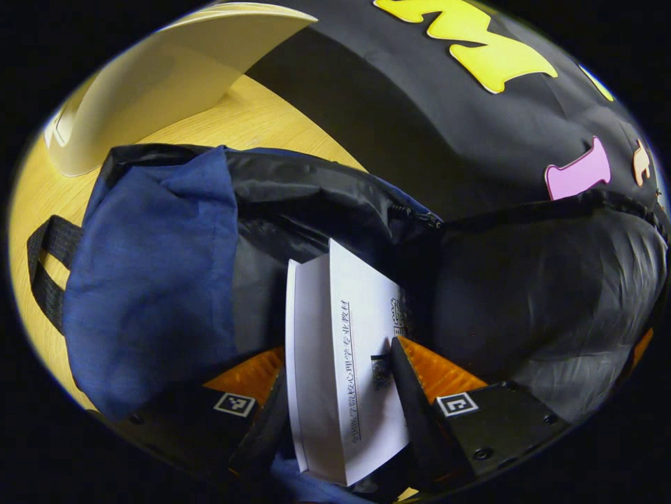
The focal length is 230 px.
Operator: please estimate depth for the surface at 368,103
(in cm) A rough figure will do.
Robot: 33 cm
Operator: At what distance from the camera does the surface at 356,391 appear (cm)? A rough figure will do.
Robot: 10 cm
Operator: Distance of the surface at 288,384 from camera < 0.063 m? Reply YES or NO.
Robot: NO
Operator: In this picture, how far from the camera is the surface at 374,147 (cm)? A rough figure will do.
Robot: 41 cm
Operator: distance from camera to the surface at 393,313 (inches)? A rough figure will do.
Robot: 6 in
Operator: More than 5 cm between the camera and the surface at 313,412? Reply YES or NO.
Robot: YES
